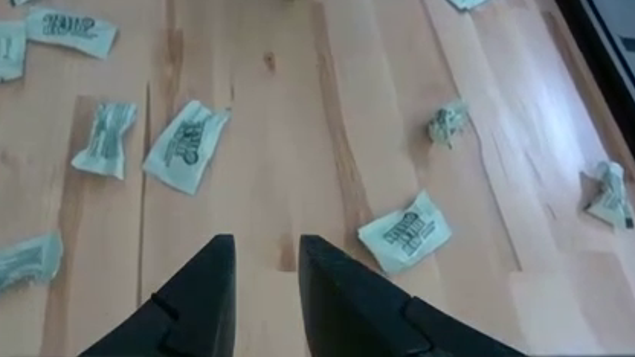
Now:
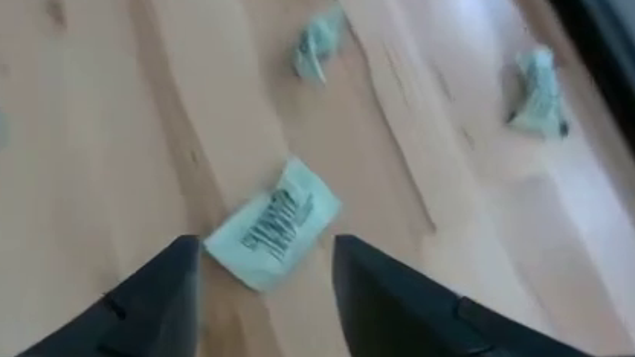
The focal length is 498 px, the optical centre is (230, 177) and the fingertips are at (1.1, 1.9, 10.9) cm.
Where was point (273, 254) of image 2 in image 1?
[405, 250]
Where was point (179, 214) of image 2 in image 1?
[337, 210]
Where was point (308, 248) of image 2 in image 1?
[428, 253]
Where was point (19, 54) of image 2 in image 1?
[243, 82]
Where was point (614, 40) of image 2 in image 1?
out of view
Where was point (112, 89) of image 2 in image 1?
[301, 119]
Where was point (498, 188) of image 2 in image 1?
[573, 253]
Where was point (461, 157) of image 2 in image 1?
[546, 225]
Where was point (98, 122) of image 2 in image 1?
[290, 138]
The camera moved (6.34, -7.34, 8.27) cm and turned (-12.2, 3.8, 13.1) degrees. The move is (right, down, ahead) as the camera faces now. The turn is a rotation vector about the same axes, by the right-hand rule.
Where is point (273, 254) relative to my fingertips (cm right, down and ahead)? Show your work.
Same point in image 1: (405, 250)
Lens distortion: small
Without the rotation = (405, 250) rotated by (12.2, -3.8, -13.1) degrees = (369, 107)
Shift in y = 107 - 254 = -147 px
Pixels from centre = 107 - 177 = -70 px
Depth = (focal length * move down - pixels from centre * move ahead) / shift = (498 * (-7.34) - (-70) * 8.27) / (-147) = (-3655.32 - (-578.9)) / (-147) = -3076.42 / (-147) = 20.9 cm
Right of the camera = (x - centre x) * depth / focal length = (273 - 230) * 20.9 / 498 = 1.8 cm
Down from the camera = (y - centre y) * depth / focal length = (254 - 177) * 20.9 / 498 = 3.2 cm
Offset = (right, down, depth) - fingertips = (1.8, 3.2, 20.9) - (1.1, 1.9, 10.9) = (0.7, 1.3, 10.0) cm
Is that point where the fingertips would close? no
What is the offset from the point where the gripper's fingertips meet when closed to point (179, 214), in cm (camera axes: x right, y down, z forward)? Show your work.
Same point in image 1: (337, 210)
Lens distortion: small
Without the rotation = (337, 210) rotated by (12.2, -3.8, -13.1) degrees = (297, 83)
Shift in y = 83 - 214 = -131 px
Pixels from centre = 83 - 177 = -94 px
Depth = (focal length * move down - pixels from centre * move ahead) / shift = (498 * (-7.34) - (-94) * 8.27) / (-131) = (-3655.32 - (-777.38)) / (-131) = -2877.94 / (-131) = 22.0 cm
Right of the camera = (x - centre x) * depth / focal length = (179 - 230) * 22.0 / 498 = -2.3 cm
Down from the camera = (y - centre y) * depth / focal length = (214 - 177) * 22.0 / 498 = 1.6 cm
Offset = (right, down, depth) - fingertips = (-2.3, 1.6, 22.0) - (1.1, 1.9, 10.9) = (-3.4, -0.3, 11.1) cm
Is that point where the fingertips would close? no
